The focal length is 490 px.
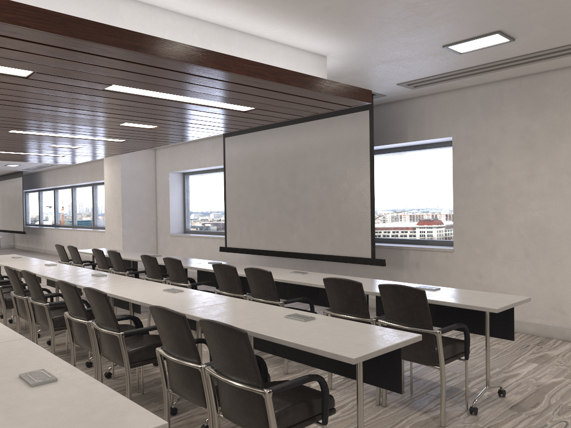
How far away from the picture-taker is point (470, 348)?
200 inches

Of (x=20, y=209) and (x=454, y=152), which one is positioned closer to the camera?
(x=454, y=152)

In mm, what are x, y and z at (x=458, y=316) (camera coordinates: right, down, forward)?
(1420, 838, 4057)

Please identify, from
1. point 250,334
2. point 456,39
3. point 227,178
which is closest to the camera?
point 250,334

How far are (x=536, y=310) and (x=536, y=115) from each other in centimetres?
218

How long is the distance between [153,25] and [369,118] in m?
3.53

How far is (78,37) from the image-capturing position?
9.34ft

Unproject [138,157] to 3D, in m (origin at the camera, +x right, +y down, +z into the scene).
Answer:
(-3.41, -1.32, 11.46)

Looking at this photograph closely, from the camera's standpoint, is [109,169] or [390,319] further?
[109,169]

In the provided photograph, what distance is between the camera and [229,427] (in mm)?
3330

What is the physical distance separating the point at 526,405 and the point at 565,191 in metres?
2.67

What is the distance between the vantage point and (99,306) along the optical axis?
3429 mm

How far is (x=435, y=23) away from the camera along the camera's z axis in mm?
3945

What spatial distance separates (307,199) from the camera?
285 inches

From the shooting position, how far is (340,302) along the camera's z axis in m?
3.80

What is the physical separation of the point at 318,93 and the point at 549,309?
3.56m

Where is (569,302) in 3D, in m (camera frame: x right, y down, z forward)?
(3.05, 0.95, 5.31)

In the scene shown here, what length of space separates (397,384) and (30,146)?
6778mm

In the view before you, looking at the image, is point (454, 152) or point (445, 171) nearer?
point (454, 152)

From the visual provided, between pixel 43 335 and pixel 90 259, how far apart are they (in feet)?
30.5

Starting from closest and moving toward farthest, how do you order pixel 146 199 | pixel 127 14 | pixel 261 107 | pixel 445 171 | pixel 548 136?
pixel 127 14 → pixel 261 107 → pixel 548 136 → pixel 445 171 → pixel 146 199

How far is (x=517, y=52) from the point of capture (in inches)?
186

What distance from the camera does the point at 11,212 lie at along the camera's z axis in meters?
18.5
